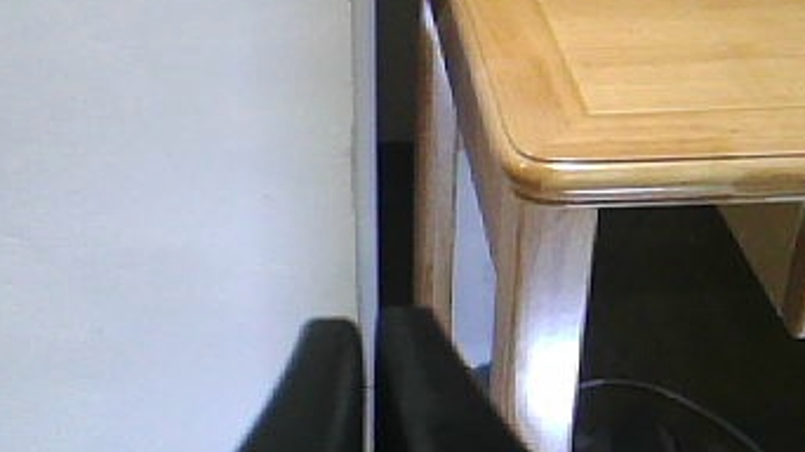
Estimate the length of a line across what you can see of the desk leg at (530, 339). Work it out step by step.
Real size ≈ 4.1 cm
Edge pixels: (497, 335), (579, 345)
Size in the image = √((579 - 497)² + (345 - 335)²) = 83 px
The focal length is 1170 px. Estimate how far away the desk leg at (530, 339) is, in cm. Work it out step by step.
Depth = focal length · real size / size in the image = 1170 · 4.1 / 83 = 57.8 cm
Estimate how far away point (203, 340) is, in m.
0.925
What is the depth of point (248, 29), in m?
0.791
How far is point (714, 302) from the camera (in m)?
1.493
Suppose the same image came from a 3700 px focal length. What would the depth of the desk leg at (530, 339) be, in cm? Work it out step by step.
Depth = focal length · real size / size in the image = 3700 · 4.1 / 83 = 182.8 cm
